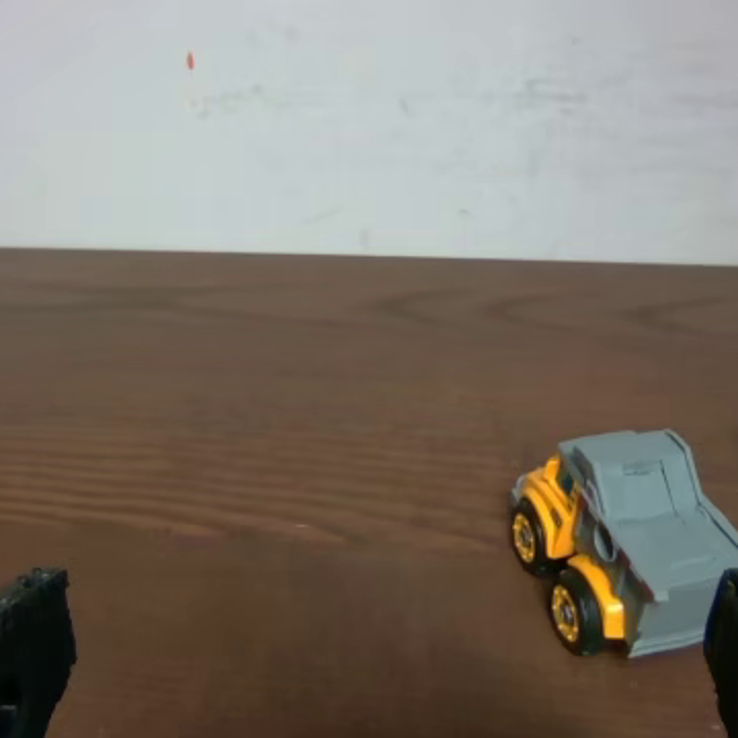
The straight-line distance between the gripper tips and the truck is 175 millimetres.
